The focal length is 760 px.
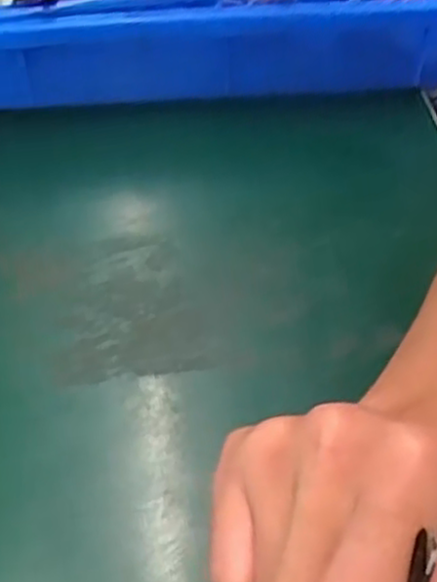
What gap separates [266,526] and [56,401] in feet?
0.535

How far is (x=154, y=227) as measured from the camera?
0.440 metres

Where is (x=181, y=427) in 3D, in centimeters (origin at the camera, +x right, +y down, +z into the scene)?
(-1.7, 6.3, 34.0)

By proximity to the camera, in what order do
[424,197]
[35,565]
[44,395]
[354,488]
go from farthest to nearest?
[424,197] → [44,395] → [35,565] → [354,488]

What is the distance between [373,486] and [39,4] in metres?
0.369

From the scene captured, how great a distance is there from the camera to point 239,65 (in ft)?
1.639

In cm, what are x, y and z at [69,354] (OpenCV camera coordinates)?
(-7.4, 3.2, 36.9)

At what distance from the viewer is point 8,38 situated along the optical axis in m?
0.457

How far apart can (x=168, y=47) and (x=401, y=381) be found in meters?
0.277

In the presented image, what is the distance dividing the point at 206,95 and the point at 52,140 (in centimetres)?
10.5

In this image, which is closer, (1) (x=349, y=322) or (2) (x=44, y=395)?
(2) (x=44, y=395)

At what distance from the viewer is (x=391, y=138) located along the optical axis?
486mm

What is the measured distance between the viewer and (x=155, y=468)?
32.5 cm

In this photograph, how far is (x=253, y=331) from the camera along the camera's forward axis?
385mm

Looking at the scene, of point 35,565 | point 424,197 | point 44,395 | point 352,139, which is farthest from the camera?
point 352,139

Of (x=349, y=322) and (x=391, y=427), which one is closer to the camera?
(x=391, y=427)

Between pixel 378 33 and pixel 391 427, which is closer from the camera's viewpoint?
pixel 391 427

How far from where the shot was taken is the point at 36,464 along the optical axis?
12.61 inches

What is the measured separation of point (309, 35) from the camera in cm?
49.0

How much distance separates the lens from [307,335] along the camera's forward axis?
38.4cm

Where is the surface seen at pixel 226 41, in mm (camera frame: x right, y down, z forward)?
(4, -149, 484)

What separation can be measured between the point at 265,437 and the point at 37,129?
34.6 cm

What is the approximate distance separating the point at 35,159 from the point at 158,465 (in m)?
0.244
